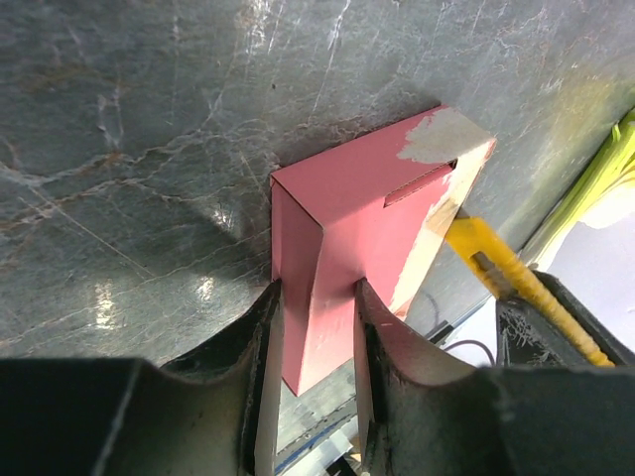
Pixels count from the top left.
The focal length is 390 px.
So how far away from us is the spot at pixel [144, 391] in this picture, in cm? 3.5 centimeters
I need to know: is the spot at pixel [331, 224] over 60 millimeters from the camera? yes
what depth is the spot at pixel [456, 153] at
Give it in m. 0.128 meters
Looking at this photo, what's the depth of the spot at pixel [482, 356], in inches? 34.8 inches
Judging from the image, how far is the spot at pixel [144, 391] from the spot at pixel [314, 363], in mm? 139 millimeters
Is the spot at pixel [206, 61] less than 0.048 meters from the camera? no
